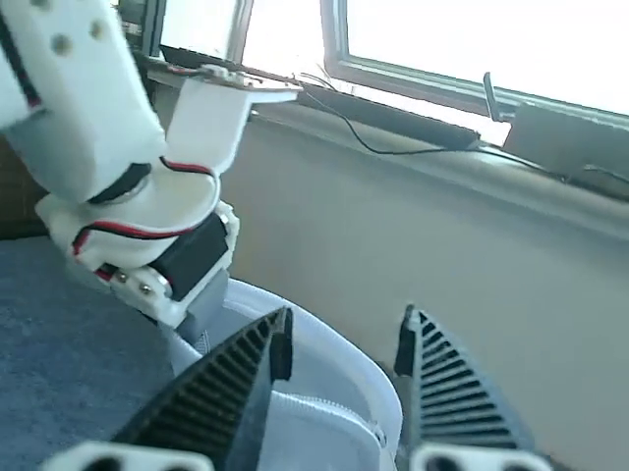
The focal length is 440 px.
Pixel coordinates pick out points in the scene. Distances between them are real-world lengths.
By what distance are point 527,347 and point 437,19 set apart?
653 mm

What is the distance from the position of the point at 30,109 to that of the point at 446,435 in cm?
13.1

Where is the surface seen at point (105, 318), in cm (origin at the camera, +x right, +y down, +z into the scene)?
(-25.7, 9.7, 52.2)

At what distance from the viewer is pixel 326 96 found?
0.50 metres

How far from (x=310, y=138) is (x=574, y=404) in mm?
405

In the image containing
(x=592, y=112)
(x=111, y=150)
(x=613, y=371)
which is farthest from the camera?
(x=592, y=112)

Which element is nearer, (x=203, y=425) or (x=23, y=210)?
(x=203, y=425)

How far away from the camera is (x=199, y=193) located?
0.17m

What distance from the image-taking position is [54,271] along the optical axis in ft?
1.92

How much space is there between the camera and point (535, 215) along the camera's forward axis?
0.42 metres

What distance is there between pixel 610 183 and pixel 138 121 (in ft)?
1.23

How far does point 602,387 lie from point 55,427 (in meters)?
0.49

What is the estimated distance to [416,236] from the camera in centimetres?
49.3

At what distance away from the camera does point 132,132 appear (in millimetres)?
137

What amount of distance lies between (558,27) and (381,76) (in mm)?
343

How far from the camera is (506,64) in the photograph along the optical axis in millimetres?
811

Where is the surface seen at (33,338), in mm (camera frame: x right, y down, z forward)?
(-304, 107, 464)

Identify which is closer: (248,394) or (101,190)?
(248,394)

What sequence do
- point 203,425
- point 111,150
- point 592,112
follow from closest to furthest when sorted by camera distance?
point 203,425 < point 111,150 < point 592,112

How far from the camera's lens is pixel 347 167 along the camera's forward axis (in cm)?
52.6

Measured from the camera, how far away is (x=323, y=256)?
570 mm

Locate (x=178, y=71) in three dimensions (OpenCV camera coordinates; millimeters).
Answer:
(-199, -225, 605)

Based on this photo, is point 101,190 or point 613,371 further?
point 613,371
